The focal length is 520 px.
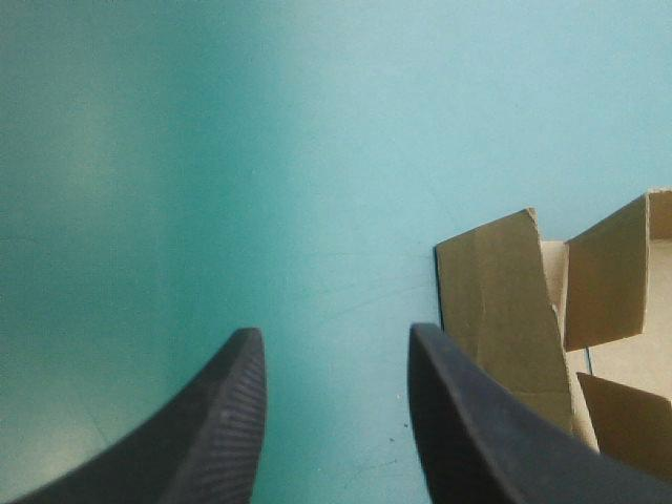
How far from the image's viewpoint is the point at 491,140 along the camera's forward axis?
0.43 meters

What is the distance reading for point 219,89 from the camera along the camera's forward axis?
0.43 metres

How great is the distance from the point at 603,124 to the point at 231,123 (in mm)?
311

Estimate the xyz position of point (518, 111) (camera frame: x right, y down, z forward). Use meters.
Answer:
(0.157, -0.097, 0.442)

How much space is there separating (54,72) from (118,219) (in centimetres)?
14.1

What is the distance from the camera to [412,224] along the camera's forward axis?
15.98 inches

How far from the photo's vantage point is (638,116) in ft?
1.47

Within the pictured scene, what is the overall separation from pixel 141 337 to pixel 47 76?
0.754ft

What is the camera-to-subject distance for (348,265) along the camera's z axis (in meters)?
0.39

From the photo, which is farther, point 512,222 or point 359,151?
point 359,151

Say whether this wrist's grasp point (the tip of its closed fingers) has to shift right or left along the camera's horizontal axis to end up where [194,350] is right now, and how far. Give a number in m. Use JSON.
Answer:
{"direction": "left", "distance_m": 0.098}

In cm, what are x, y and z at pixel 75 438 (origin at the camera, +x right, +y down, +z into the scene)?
(-16.9, 14.0, 34.6)

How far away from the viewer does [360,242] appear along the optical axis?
0.40 meters

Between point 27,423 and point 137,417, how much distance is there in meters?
0.07

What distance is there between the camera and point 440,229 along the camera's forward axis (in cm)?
40.6

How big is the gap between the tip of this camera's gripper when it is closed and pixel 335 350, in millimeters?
259

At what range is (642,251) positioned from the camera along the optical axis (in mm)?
282

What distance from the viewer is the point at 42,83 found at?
423mm

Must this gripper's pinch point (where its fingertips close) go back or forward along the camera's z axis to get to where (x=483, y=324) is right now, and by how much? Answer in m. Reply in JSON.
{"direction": "forward", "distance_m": 0.212}

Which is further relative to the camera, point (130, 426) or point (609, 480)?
point (130, 426)

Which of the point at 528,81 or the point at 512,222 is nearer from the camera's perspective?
the point at 512,222

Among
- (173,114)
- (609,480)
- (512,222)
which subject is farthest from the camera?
(173,114)

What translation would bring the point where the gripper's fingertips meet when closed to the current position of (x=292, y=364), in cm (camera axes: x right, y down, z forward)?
(-3.0, 6.6, 24.8)

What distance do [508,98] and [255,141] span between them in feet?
0.71

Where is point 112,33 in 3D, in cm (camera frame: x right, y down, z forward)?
(-18.4, -16.3, 44.2)

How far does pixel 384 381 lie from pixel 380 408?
0.02 m

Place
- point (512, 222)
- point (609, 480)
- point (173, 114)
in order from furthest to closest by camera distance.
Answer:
point (173, 114) → point (512, 222) → point (609, 480)
